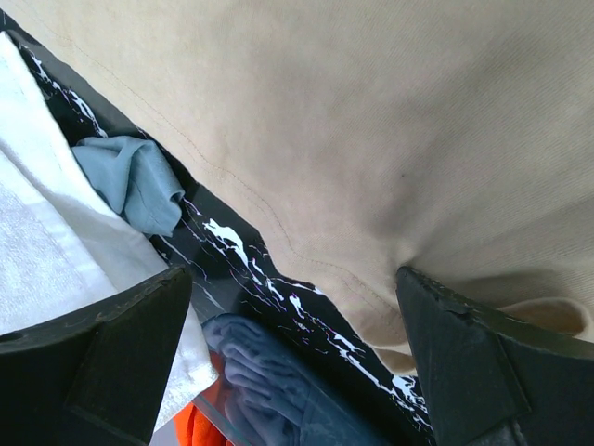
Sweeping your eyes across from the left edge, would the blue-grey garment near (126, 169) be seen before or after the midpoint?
Before.

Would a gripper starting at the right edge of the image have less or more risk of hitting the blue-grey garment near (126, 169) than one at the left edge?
Less.

